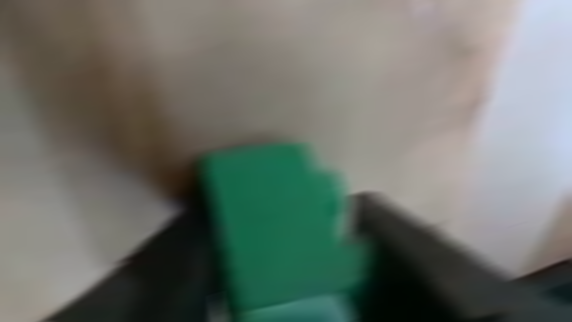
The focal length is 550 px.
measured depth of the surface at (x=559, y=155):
16.2 cm
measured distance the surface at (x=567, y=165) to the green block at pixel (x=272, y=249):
11.5 cm
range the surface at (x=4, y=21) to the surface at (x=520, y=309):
7.6 cm
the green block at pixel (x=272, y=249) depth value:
9.0 cm
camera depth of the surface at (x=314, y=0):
9.3 cm
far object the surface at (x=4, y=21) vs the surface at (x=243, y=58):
the surface at (x=243, y=58)
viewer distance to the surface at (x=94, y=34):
8.1 cm
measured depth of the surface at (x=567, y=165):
16.8 cm
